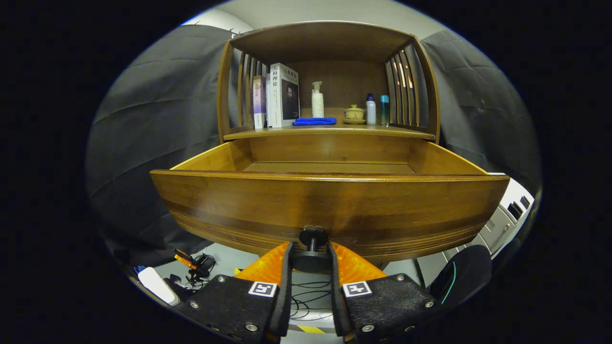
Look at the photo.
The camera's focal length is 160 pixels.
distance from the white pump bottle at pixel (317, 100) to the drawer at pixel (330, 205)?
Approximately 50.3 cm.
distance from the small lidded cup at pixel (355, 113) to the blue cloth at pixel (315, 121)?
Approximately 14.3 cm.
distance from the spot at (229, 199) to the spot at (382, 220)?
Approximately 15.1 cm.
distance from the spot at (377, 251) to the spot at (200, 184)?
Approximately 21.6 cm.
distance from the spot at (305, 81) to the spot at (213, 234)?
Approximately 69.1 cm.
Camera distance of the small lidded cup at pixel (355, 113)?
Approximately 48.3 cm.
